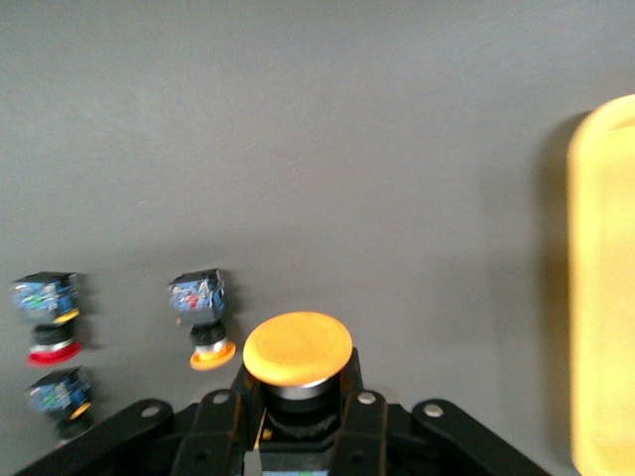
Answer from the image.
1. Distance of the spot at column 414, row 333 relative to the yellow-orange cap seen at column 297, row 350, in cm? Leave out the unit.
23.2
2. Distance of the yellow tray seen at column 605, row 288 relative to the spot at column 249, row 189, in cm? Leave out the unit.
30.5
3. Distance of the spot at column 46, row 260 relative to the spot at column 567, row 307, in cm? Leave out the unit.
46.4
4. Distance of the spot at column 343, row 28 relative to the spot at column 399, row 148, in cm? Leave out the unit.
9.7
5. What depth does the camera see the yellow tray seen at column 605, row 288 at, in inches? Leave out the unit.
12.3
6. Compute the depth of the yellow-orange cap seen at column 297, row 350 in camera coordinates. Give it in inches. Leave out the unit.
5.3
